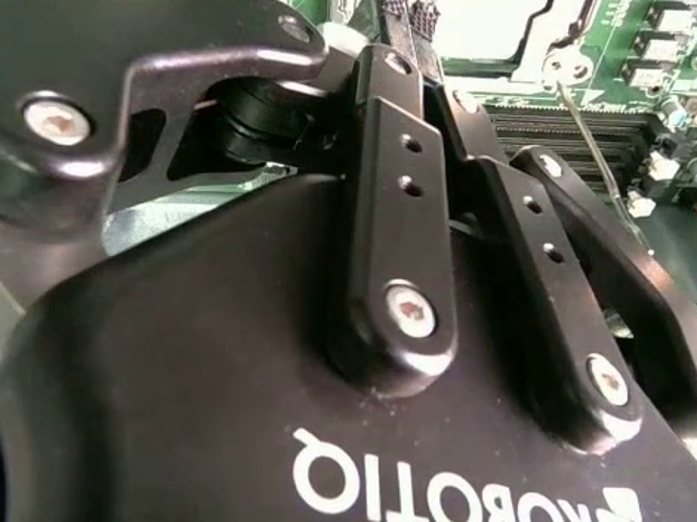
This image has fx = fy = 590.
In this image, the depth of the spot at pixel 352,326 is roughly 0.069 m.
The image puts the spot at pixel 465,388 at a depth of 0.077 m.
The distance from the camera to the spot at pixel 323,373 comes out to 0.070 m.
Looking at the spot at pixel 215,22 and the spot at pixel 351,215, the one further back is the spot at pixel 215,22.
From the lens, the spot at pixel 347,234 is about 0.082 m away.
From the spot at pixel 419,212 to the spot at pixel 323,373 it is 0.032 m.
